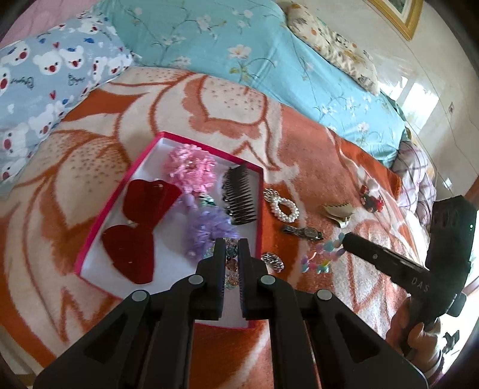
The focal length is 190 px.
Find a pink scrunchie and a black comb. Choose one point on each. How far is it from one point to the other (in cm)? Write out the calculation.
Pink scrunchie: at (190, 165), depth ≈ 28.3 cm
Black comb: at (240, 207), depth ≈ 28.8 cm
Offset across the image ≈ 10.2 cm
Depth offset = 28.8 - 28.3 = 0.5 cm
Total distance = √(offset across the image² + depth offset²) = √(10.2² + 0.5²) = 10.2 cm
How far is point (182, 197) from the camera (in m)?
0.252
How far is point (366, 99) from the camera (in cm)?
52.9
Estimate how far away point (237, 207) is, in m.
0.289
